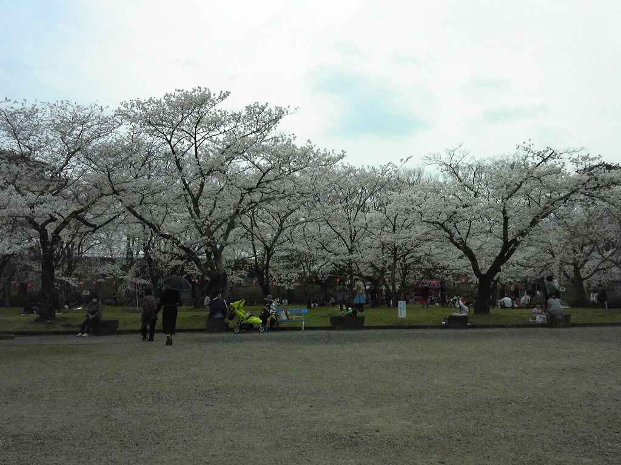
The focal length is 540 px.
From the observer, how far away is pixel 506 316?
2170cm

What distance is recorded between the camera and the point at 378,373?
8.47 metres

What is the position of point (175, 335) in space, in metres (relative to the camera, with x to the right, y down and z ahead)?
(-4.25, 3.23, 17.11)

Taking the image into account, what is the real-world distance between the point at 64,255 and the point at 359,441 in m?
31.1

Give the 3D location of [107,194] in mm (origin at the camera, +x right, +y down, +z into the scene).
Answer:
(-7403, -1379, 19781)

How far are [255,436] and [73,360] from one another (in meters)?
6.80

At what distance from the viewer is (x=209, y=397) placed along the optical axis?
6699 millimetres

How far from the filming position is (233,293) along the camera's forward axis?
41156 millimetres

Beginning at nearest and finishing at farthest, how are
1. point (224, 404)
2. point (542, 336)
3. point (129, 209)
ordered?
point (224, 404), point (542, 336), point (129, 209)

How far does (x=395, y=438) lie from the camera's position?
16.1 feet

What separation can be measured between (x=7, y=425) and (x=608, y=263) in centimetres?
3649

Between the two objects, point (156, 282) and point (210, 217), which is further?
point (156, 282)

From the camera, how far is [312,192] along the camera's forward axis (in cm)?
2323

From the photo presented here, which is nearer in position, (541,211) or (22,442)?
(22,442)

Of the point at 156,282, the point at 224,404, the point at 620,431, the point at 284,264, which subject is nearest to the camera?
the point at 620,431

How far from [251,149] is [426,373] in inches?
581

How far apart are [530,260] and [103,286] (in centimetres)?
2949

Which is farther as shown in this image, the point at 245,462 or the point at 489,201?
the point at 489,201

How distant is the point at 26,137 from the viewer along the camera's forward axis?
20.7m

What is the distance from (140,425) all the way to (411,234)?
894 inches

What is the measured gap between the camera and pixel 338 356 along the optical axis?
10.6 m

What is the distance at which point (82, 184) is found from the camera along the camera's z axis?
2072cm

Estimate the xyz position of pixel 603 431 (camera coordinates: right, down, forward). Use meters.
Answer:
(2.75, 1.87, 5.09)
